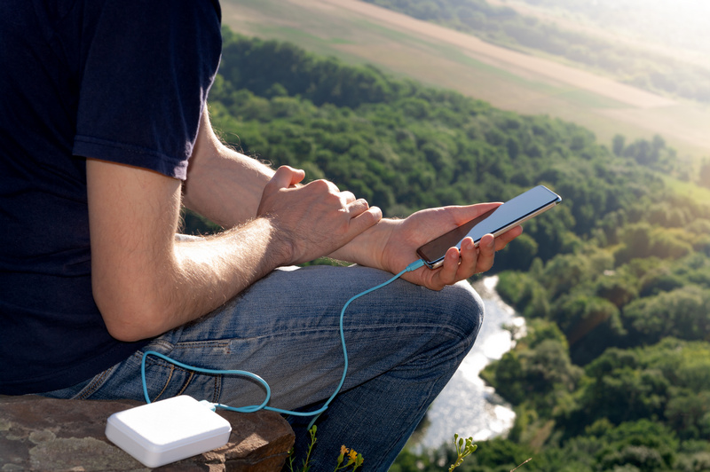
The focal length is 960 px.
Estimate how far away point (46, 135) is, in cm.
82.6
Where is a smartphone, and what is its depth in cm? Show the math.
Pixel: (491, 223)
Endpoints: (420, 256), (553, 192)
Size in pixels = √((553 - 420)² + (256 - 192)²) = 148 px
Actual size ≈ 16.7 cm
Depth = focal length · actual size / size in pixels = 960 · 16.7 / 148 = 108.3 cm
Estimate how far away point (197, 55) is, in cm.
79.5
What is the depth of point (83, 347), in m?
0.898
